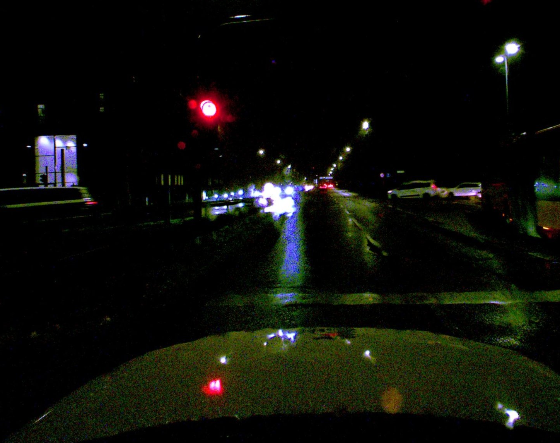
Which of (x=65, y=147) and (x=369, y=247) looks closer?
(x=369, y=247)

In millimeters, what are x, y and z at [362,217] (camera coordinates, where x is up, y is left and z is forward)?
(161, -3860, 17062)

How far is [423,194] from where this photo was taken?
3247cm

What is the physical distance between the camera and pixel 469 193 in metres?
33.1

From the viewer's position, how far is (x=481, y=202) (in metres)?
18.8

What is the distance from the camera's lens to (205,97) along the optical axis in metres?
8.93

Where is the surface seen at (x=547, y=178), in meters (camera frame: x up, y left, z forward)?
(0.99, -6.43, 8.32)

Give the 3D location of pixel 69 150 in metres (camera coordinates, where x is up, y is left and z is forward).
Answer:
(5.42, 15.97, 30.25)

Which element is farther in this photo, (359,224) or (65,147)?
(65,147)

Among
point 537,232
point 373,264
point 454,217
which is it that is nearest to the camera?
point 373,264

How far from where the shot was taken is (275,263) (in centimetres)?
775

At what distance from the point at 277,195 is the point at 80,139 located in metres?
23.8

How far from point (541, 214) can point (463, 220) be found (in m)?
6.19

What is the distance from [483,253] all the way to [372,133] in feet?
169

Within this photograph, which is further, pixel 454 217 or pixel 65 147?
pixel 65 147

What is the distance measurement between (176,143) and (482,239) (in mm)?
59499

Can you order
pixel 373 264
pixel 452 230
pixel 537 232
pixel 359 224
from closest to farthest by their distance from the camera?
pixel 373 264 < pixel 537 232 < pixel 452 230 < pixel 359 224

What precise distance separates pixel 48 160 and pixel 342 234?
26.5 meters

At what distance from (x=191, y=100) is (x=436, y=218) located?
1150cm

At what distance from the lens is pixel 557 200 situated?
7.73 m

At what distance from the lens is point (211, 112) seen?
29.0ft

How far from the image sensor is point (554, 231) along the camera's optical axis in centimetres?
799

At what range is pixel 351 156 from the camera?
67.6m
